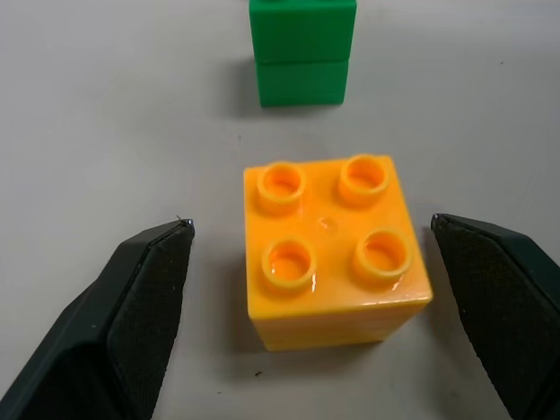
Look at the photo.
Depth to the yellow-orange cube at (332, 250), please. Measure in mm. approx. 74 millimetres
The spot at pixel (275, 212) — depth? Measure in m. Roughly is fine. approx. 0.08 metres
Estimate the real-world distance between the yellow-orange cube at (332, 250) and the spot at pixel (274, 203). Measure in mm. approx. 16 millimetres
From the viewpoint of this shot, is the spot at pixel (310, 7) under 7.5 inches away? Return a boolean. true
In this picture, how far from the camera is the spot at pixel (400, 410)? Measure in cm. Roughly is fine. approx. 8 centimetres
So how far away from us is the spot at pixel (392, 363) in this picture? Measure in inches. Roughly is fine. approx. 3 inches
